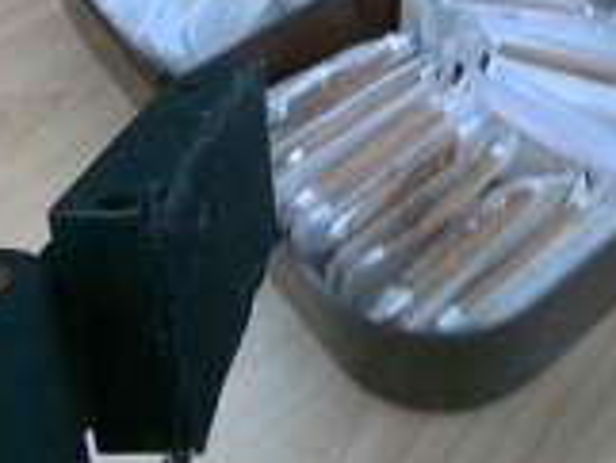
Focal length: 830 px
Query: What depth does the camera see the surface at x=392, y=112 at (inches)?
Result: I'd estimate 9.5 inches.
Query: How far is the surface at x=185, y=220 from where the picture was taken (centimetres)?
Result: Its depth is about 8.3 centimetres.
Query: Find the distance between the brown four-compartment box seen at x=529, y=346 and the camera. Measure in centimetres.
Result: Maybe 22.0 centimetres.
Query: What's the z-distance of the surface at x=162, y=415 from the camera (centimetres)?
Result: Roughly 8.5 centimetres.
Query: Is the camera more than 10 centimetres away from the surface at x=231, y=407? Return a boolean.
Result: True
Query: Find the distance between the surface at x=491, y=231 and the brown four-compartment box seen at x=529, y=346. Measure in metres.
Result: Just about 0.033 metres.
